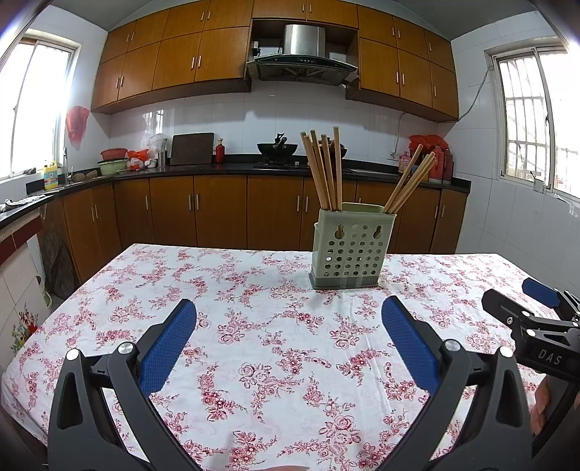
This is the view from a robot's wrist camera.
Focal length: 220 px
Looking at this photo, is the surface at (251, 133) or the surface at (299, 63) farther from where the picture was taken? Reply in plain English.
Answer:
I think the surface at (251, 133).
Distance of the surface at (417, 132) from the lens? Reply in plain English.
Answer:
186 centimeters or so.
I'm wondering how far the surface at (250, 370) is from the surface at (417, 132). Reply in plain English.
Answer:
~247 centimeters
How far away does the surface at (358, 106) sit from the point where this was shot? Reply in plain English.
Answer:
178 centimeters, roughly.
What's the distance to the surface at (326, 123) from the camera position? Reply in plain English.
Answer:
About 183 centimeters from the camera.
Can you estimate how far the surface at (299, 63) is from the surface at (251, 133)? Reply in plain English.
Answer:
They're about 76 centimeters apart.
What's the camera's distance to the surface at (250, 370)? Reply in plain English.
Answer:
Roughly 21 centimeters.
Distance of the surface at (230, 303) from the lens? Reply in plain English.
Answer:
About 32 centimeters.
